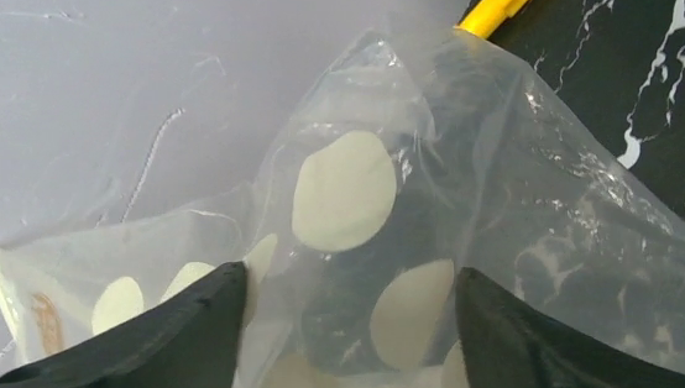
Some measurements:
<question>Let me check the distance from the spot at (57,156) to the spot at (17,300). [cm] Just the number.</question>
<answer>7.2</answer>
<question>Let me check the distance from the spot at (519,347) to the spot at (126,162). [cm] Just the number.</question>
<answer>20.7</answer>
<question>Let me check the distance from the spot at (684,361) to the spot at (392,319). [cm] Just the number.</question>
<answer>13.1</answer>
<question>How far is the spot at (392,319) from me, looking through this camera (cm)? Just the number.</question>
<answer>13.8</answer>
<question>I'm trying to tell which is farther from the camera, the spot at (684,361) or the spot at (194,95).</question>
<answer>spot at (194,95)</answer>
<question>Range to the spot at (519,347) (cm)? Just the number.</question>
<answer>9.2</answer>
